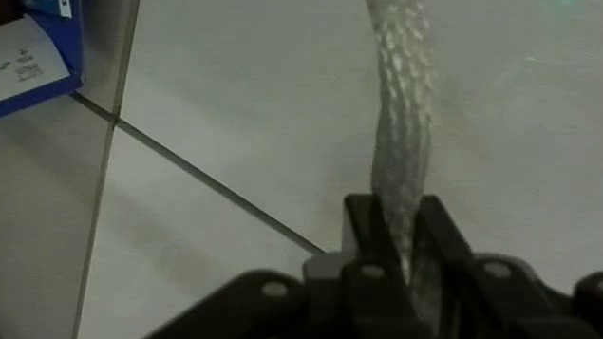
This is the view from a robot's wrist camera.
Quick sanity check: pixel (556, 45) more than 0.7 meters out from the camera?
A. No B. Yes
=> A
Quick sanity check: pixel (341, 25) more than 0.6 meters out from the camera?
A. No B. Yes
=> A
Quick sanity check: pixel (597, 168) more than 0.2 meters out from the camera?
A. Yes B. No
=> A
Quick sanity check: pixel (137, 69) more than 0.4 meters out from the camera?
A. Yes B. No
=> A
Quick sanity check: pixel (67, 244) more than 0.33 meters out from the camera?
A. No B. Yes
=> B
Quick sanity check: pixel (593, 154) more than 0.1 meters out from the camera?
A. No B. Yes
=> B
